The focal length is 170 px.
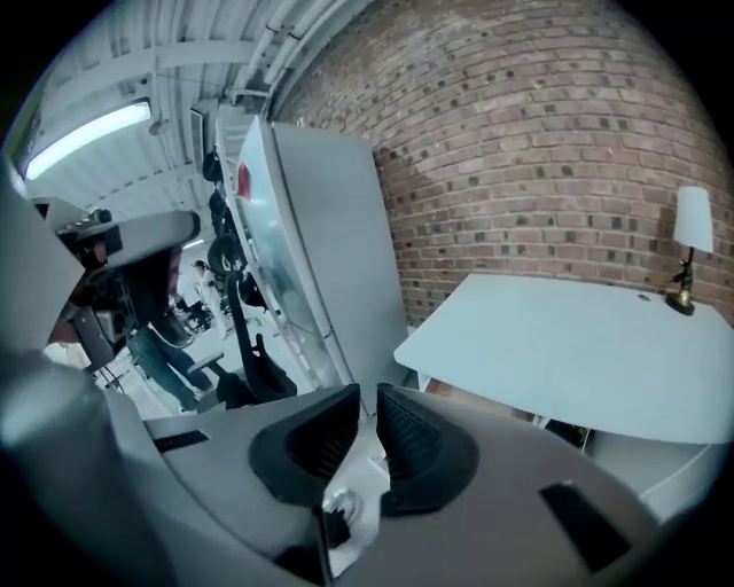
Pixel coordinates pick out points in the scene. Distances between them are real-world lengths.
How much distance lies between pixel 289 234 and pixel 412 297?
76.7 centimetres

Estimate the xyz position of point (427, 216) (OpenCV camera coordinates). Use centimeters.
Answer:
(27.1, -38.3, 73.9)

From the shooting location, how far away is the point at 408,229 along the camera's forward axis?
0.836m

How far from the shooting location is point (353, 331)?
0.701 metres

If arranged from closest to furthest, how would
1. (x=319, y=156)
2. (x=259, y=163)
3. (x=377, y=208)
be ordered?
(x=259, y=163), (x=319, y=156), (x=377, y=208)

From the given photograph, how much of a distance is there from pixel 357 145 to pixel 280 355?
163.2 centimetres

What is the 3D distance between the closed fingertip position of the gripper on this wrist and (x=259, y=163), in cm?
64.6

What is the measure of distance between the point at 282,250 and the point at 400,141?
711 millimetres

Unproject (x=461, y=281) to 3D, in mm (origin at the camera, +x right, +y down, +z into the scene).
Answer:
(446, -83, 776)

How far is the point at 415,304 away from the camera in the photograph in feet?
3.405

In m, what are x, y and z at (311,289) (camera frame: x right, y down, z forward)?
(-0.192, -0.031, 0.566)

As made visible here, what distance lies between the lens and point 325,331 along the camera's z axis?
615 millimetres

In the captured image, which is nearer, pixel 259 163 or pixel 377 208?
pixel 259 163

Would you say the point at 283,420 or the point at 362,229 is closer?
the point at 283,420

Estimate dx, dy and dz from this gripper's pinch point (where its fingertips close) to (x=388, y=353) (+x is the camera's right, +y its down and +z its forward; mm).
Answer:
(109, 236, 782)

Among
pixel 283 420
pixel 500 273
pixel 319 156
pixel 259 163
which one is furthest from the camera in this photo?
pixel 500 273

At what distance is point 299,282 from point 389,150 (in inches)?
29.37

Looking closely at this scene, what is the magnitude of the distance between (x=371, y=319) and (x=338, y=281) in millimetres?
242

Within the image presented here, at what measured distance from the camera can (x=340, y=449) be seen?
3.18 inches

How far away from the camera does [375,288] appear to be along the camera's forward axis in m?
0.779

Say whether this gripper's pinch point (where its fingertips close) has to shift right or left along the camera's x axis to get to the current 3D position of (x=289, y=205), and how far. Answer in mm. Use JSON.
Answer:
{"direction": "left", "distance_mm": 233}

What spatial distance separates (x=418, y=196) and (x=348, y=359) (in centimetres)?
78.5

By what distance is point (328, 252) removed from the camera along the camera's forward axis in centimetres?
58.5

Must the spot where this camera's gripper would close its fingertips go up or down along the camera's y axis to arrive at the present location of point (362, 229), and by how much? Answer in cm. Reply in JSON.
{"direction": "up", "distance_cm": 33.8}

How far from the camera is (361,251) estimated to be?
0.697 metres

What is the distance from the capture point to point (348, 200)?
0.617 metres

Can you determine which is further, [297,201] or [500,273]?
[500,273]
